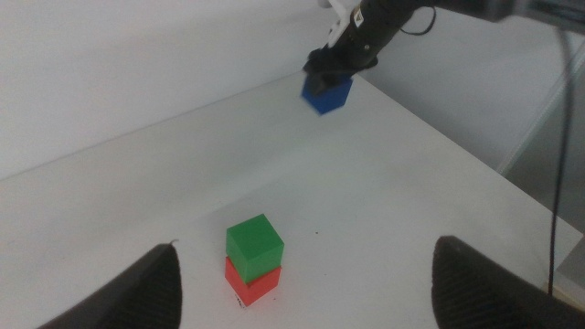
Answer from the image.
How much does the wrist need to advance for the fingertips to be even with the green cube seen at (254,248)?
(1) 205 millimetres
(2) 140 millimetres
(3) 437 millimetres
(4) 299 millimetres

(4) 299 millimetres

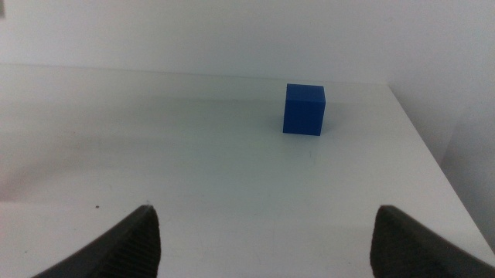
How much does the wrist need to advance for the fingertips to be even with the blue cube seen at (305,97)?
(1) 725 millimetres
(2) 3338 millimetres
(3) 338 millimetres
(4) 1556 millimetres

(3) 338 millimetres

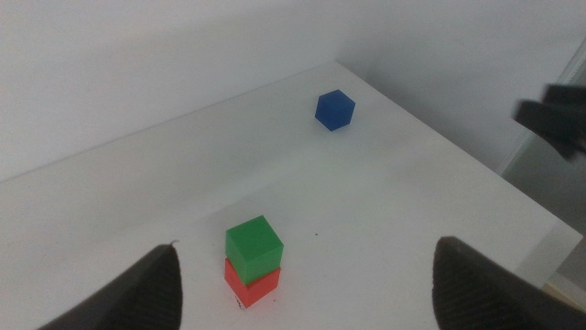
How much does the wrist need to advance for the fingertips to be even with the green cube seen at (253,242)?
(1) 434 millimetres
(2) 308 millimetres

(2) 308 millimetres

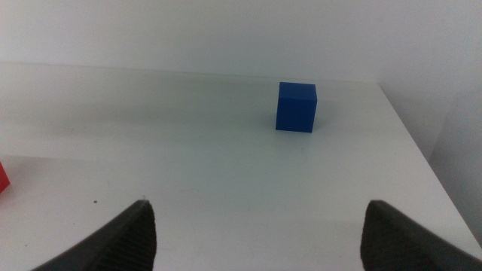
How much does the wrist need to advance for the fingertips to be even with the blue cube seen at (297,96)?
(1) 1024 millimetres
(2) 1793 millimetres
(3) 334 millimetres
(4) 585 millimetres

(3) 334 millimetres

